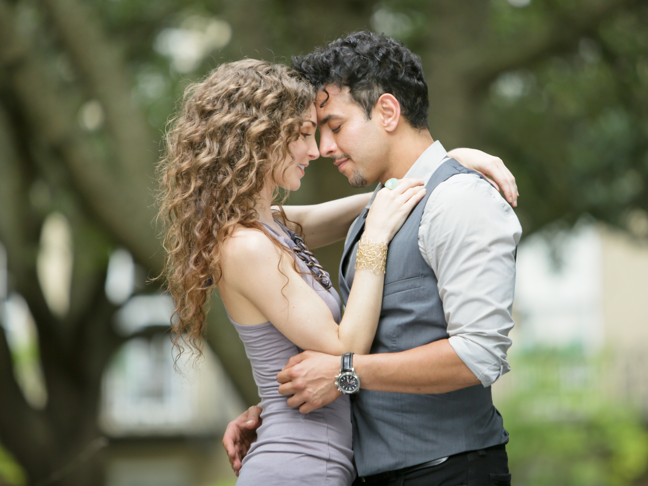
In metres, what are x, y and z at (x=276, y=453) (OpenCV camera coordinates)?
(-0.14, 0.62, 4.47)

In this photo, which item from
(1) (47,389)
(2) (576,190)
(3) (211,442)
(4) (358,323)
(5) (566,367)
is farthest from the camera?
(3) (211,442)

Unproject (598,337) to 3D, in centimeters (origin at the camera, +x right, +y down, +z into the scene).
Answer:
(575, 198, 3173)

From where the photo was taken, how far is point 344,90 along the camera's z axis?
16.2ft

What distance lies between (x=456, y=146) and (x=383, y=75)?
4.65 meters

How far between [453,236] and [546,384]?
63.2 feet

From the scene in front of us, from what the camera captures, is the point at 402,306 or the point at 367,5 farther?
the point at 367,5

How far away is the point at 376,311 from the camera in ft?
14.3

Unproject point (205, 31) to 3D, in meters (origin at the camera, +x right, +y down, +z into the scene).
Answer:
(-1.36, -2.40, 17.20)

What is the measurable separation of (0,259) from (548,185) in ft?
32.6

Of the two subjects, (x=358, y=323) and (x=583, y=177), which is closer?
(x=358, y=323)

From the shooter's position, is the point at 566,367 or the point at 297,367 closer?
the point at 297,367

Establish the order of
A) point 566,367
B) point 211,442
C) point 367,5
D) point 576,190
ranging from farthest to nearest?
1. point 211,442
2. point 566,367
3. point 576,190
4. point 367,5

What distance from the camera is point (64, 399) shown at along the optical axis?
1896 cm

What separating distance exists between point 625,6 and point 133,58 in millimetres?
8323

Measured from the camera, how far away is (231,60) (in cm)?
915

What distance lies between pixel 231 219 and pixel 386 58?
0.78m

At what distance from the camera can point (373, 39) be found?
16.0ft

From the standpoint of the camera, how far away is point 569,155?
14762 millimetres

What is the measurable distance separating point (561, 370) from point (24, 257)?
987 centimetres

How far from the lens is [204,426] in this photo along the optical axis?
35.2 meters

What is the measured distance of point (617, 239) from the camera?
2010 centimetres

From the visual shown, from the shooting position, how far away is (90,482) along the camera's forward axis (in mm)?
17886
